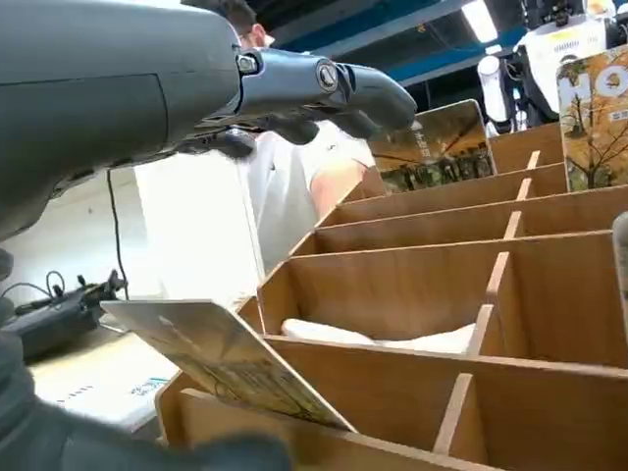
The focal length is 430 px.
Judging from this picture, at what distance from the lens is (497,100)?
1891 mm

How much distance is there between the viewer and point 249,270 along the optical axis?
2.265 feet

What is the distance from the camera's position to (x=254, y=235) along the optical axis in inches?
27.75

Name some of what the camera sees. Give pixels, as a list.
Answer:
- picture card (224,358)

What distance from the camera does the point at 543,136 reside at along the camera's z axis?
0.572 ft

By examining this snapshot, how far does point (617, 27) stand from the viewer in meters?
1.733

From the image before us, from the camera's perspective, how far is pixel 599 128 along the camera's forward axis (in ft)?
0.428
